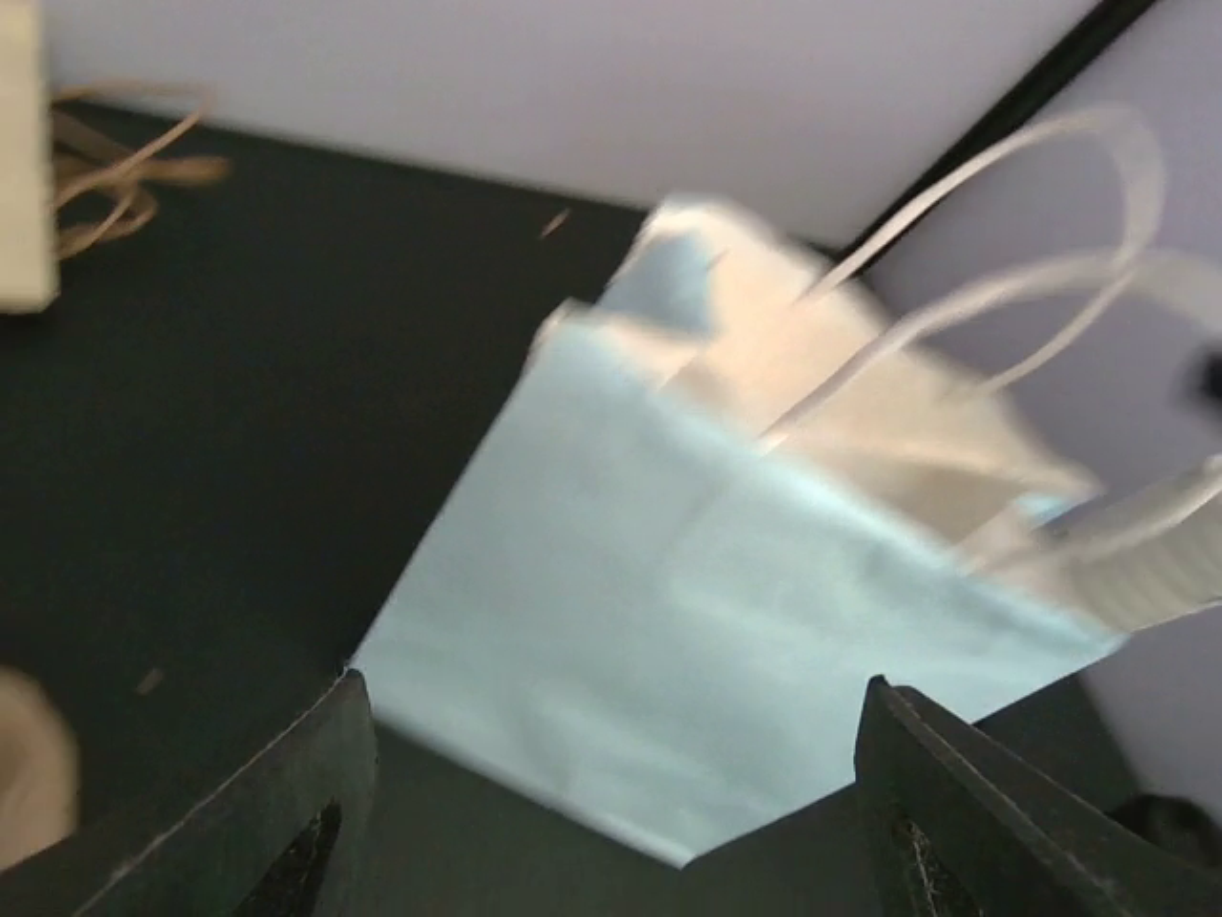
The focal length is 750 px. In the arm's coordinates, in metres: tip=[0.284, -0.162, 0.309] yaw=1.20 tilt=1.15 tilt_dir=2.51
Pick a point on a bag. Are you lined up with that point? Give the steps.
Bag: at (642, 619)
Where the gripper would land if it went straight down: (262, 915)
Error right in the picture ~ 0.080 m
Error up in the picture ~ 0.082 m
Picture right, in the arm's axes = (cos(yaw), sin(yaw)) = (cos(1.20), sin(1.20)) = (0.362, 0.932)
Picture up, in the arm's axes = (-sin(yaw), cos(yaw)) = (-0.932, 0.362)
Move = error right * picture right + error up * picture up = 0.080 * (0.362, 0.932) + 0.082 * (-0.932, 0.362) = (-0.047, 0.104) m
New position = tip + move = (0.284, -0.162) + (-0.047, 0.104) = (0.237, -0.058) m
Length of the move = sqrt((-0.047)**2 + 0.104**2) = 0.114 m
Lined up (within 0.02 m)? 0.114 >= 0.02, so no
